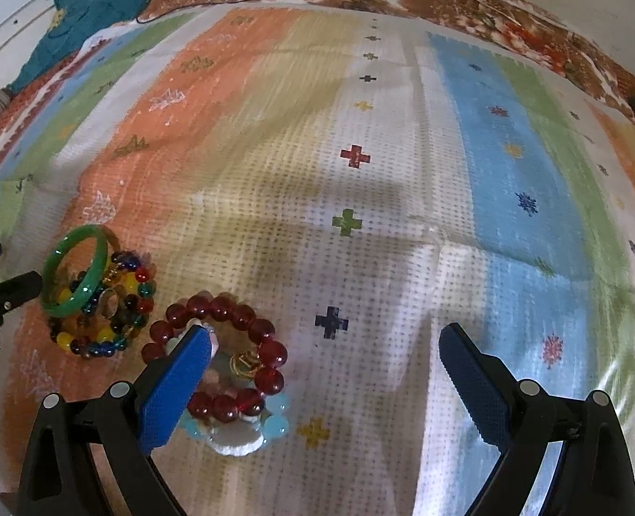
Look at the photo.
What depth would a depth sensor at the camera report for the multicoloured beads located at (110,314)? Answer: 144 millimetres
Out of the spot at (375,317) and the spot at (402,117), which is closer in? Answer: the spot at (375,317)
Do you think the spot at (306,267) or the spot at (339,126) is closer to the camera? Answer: the spot at (306,267)
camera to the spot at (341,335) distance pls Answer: 140 millimetres
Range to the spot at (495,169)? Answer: 191 millimetres
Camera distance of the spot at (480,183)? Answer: 183 millimetres
